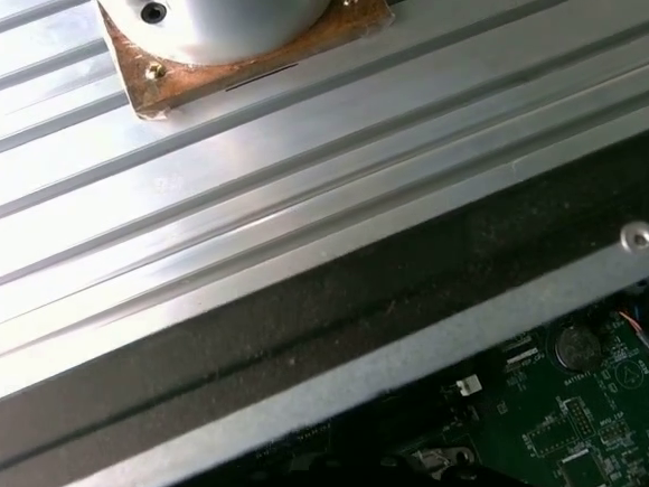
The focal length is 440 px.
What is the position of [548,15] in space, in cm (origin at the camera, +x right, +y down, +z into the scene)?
(13.4, -13.7, 26.5)

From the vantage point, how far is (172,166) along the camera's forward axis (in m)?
0.249

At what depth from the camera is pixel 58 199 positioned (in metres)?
0.247

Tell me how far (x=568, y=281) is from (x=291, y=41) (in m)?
0.238

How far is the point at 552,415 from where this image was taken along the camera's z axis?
0.191m

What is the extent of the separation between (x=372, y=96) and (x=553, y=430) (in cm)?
19.3

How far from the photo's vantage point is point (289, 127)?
9.94 inches

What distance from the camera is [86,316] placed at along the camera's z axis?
0.235m

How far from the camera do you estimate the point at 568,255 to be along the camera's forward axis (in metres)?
0.059

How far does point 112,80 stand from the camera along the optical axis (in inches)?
10.46

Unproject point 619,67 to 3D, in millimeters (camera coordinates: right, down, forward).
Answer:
(173, -103, 259)

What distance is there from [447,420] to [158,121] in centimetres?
22.0

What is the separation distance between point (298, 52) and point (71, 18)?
0.496 ft

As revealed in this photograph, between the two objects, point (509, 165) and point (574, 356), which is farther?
point (509, 165)

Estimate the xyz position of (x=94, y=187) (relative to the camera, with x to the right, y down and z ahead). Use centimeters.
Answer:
(-12.9, -3.1, 24.8)

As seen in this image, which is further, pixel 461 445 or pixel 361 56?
pixel 361 56

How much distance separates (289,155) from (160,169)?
0.073 meters

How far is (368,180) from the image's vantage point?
0.246 metres

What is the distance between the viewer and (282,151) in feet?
0.817

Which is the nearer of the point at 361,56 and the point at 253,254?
the point at 253,254

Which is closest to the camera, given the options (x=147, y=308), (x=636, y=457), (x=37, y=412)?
(x=37, y=412)

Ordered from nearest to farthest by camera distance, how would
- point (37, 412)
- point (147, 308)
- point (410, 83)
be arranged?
1. point (37, 412)
2. point (147, 308)
3. point (410, 83)

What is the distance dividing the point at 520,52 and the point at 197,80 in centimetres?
18.8
